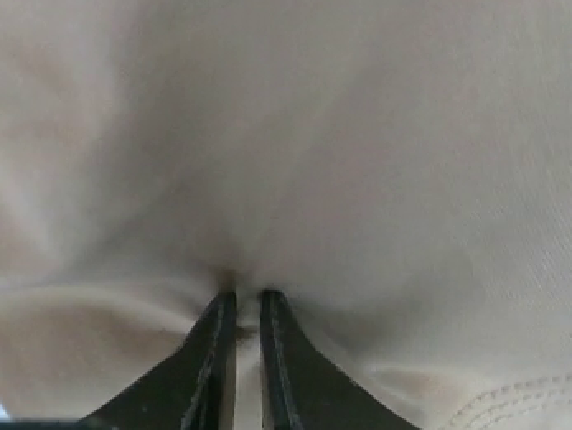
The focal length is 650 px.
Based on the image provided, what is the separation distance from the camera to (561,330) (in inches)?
4.94

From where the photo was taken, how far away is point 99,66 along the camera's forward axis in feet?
0.39

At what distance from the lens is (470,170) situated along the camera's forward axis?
0.370 feet

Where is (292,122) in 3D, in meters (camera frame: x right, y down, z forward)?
(0.001, -0.017, 0.120)

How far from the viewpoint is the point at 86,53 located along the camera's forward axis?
0.12 metres

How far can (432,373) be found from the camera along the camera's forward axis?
0.14 meters

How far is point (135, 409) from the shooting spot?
79mm

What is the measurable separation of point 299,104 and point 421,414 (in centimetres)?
8.4

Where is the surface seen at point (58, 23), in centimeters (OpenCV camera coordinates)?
(-4.3, -3.6, 11.9)

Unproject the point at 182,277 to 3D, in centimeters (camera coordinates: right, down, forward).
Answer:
(-2.4, 1.4, 14.8)

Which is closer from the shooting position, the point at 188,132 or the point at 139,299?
the point at 188,132

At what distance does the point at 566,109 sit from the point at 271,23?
0.162 ft

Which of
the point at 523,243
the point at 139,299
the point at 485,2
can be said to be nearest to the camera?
the point at 485,2

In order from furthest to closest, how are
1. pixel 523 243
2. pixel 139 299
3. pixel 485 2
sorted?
pixel 139 299
pixel 523 243
pixel 485 2

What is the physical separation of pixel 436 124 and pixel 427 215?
1.7cm

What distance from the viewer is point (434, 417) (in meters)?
0.16

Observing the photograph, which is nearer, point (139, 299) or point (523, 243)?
point (523, 243)

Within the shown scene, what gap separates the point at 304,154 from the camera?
12.3 cm

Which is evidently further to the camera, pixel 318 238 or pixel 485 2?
pixel 318 238

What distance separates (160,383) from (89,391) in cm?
10.9

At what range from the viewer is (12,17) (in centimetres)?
12.3

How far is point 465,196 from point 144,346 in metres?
0.10
